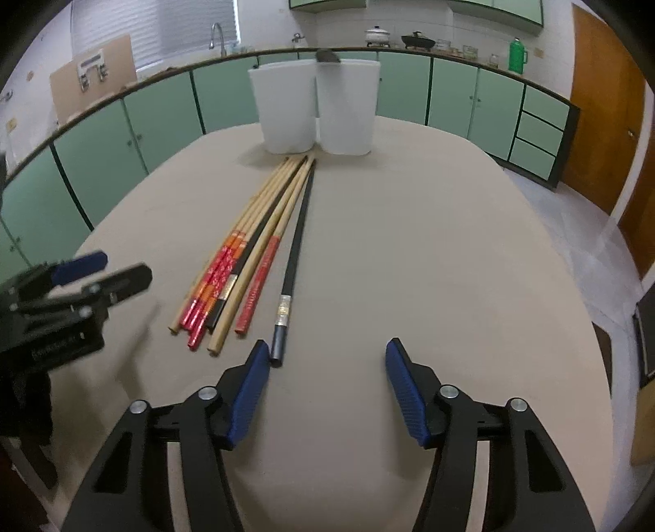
Q: Check whether the distance from the camera to the point at column 207, row 229 is below 9 centimeters.
A: No
B: Yes
A: A
Q: Which is the far one, the point at column 392, row 111 or the point at column 303, row 158?
A: the point at column 392, row 111
B: the point at column 303, row 158
A: A
Q: If you measured straight from the point at column 303, row 158 to the point at column 214, row 352 with a ruler, what would you get?
A: 45.8 centimeters
B: 24.2 centimeters
C: 86.7 centimeters
A: B
Q: Does the point at column 276, row 194 lie farther from the camera than the point at column 267, row 370?
A: Yes
B: No
A: A
